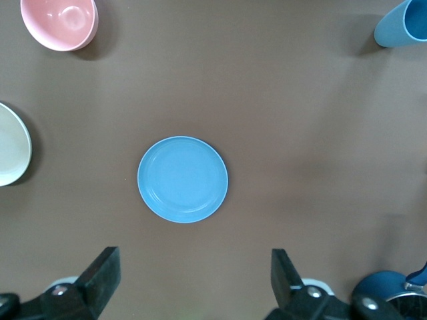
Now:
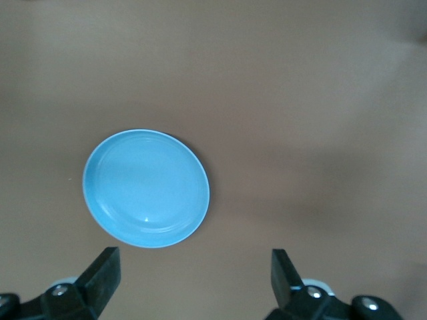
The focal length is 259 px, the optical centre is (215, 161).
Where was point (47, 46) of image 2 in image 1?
[108, 87]
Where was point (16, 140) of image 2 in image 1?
[88, 154]
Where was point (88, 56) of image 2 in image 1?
[136, 90]
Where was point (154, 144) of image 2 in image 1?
[185, 145]
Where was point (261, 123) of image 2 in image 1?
[258, 122]
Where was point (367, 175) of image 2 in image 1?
[339, 151]
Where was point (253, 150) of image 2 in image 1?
[255, 142]
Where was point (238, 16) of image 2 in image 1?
[234, 53]
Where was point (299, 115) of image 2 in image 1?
[284, 114]
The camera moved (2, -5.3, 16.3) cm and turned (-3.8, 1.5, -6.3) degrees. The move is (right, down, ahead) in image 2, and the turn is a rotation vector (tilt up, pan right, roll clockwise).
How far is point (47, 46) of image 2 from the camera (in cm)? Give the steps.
In image 1: (108, 87)
Lens distortion: small
Without the rotation = (108, 87) rotated by (3.8, -1.5, 6.3) degrees = (107, 55)
Shift in x = 107 - 47 = 60 px
Pixels from centre = 107 - 215 = -108 px
Depth = (focal length × move right - pixels from centre × move ahead) / shift = (259 × 2 - (-108) × 16.3) / 60 = (518 - (-1760.4)) / 60 = 2278.4 / 60 = 38.0 cm
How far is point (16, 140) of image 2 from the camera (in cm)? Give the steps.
In image 1: (88, 154)
Lens distortion: small
Without the rotation = (88, 154) rotated by (3.8, -1.5, 6.3) degrees = (81, 122)
Shift in x = 81 - 16 = 65 px
Pixels from centre = 81 - 215 = -134 px
Depth = (focal length × move right - pixels from centre × move ahead) / shift = (259 × 2 - (-134) × 16.3) / 65 = (518 - (-2184.2)) / 65 = 2702.2 / 65 = 41.6 cm
